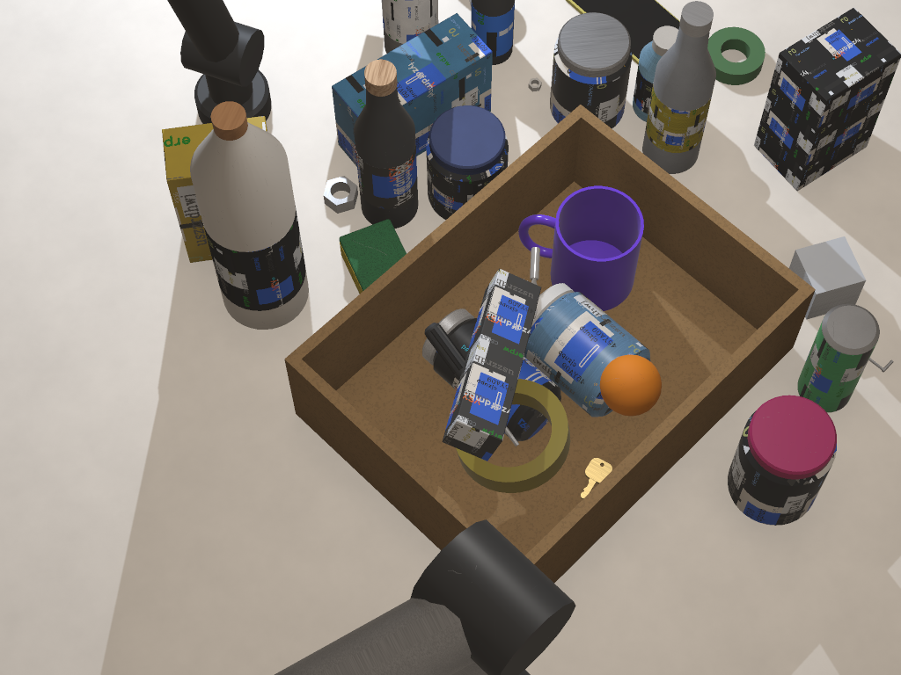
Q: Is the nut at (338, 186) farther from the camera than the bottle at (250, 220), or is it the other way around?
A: the nut
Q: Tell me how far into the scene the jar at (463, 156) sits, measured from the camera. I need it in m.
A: 1.66 meters
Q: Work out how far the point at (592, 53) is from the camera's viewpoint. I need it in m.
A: 1.71 meters
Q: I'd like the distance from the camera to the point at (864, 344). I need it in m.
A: 1.53 meters
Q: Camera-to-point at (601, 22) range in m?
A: 1.72 meters
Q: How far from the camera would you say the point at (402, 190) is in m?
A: 1.69 meters
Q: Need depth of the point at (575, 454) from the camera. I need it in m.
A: 1.63 meters
